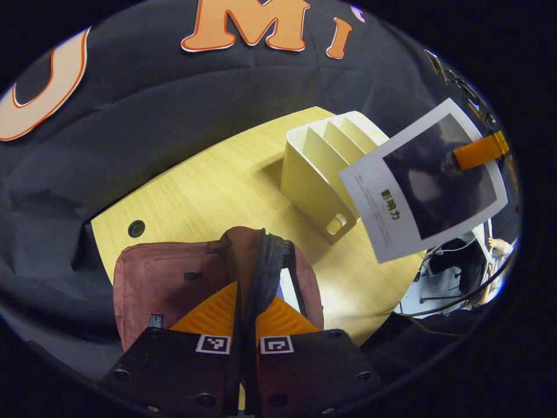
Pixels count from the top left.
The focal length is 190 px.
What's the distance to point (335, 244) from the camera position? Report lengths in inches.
17.6 in
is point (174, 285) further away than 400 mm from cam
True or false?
False
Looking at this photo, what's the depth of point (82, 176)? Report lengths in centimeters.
24.2 cm
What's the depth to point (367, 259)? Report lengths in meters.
0.438 m
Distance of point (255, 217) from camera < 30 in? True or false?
True
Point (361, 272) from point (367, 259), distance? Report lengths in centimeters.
4.4 cm
